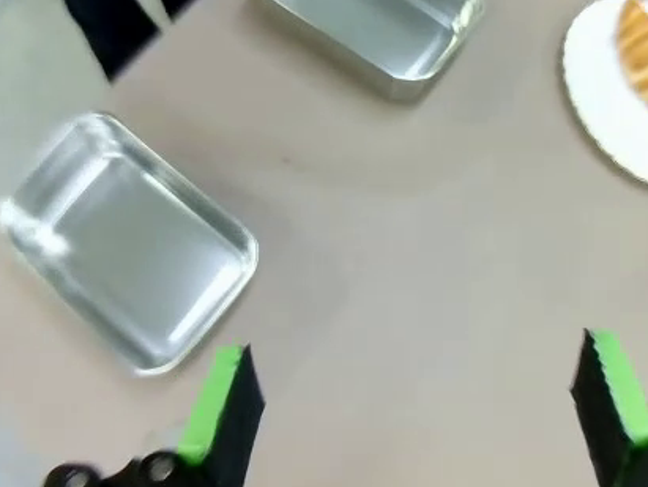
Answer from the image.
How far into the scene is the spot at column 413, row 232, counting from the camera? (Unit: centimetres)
I'd estimate 45.9 centimetres.
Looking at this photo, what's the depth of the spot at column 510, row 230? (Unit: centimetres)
I'd say 46.2 centimetres.
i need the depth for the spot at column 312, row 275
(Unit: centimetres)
Somewhere near 44.7 centimetres.
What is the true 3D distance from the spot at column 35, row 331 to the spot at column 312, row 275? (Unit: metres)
I get 0.236 metres.
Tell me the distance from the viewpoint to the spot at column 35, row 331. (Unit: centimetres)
42.7 centimetres or so.
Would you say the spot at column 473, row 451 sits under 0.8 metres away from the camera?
Yes
